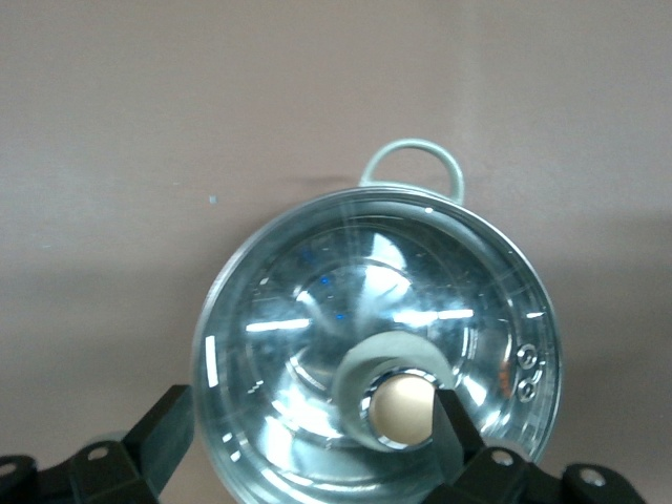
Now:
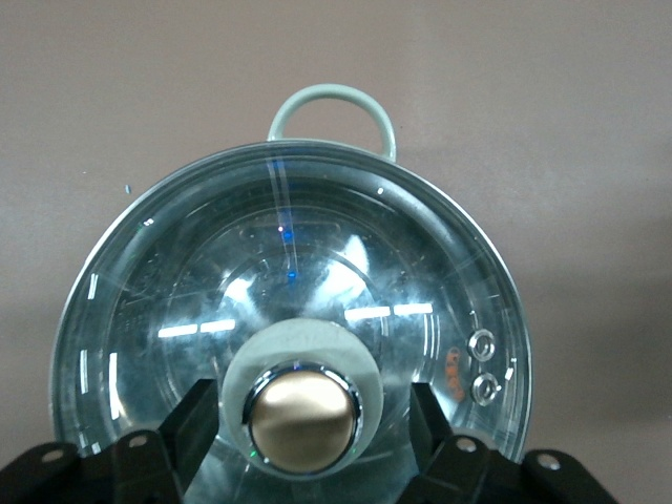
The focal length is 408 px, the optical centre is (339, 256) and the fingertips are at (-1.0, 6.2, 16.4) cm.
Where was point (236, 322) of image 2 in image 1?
[309, 321]
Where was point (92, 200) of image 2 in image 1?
[183, 207]
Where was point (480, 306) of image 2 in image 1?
[517, 313]
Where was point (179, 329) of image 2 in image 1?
[263, 325]
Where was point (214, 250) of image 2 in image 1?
[293, 260]
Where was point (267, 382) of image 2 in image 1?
[381, 381]
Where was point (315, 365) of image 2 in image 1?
[409, 369]
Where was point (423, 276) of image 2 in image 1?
[466, 287]
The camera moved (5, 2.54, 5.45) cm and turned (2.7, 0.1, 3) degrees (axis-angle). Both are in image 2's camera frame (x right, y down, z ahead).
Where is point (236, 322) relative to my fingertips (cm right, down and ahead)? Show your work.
Match in image 1: (309, 321)
Lens distortion: small
With the camera's turn undone = (309, 321) rotated by (-2.7, -0.1, -3) degrees = (312, 342)
Parallax in x = 312 - 236 = 76 px
Pixels from centre = 312 - 339 = -27 px
Depth = (focal length * move right - pixels from centre * move ahead) / parallax = (408 * 5 - (-27) * 5.45) / 76 = (2040 - (-147.15)) / 76 = 2187.15 / 76 = 28.8 cm
Right of the camera = (x - centre x) * depth / focal length = (236 - 339) * 28.8 / 408 = -7.3 cm
Down from the camera = (y - centre y) * depth / focal length = (322 - 256) * 28.8 / 408 = 4.7 cm
From the fingertips = (right, down, depth) - fingertips = (-7.3, 4.7, 28.8) - (-1.0, 6.2, 16.4) = (-6.3, -1.5, 12.4) cm
Would the fingertips close on that exact spot? no
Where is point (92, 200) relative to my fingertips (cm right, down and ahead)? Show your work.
Match in image 1: (183, 207)
Lens distortion: small
With the camera's turn undone = (183, 207) rotated by (-2.7, -0.1, -3) degrees = (181, 235)
Parallax in x = 181 - 92 = 89 px
Pixels from centre = 181 - 339 = -158 px
Depth = (focal length * move right - pixels from centre * move ahead) / parallax = (408 * 5 - (-158) * 5.45) / 89 = (2040 - (-861.1)) / 89 = 2901.1 / 89 = 32.6 cm
Right of the camera ~ -19.9 cm
Down from the camera ~ -4.6 cm
From the fingertips = (right, down, depth) - fingertips = (-19.9, -4.6, 32.6) - (-1.0, 6.2, 16.4) = (-18.9, -10.8, 16.2) cm
Would the fingertips close on that exact spot? no
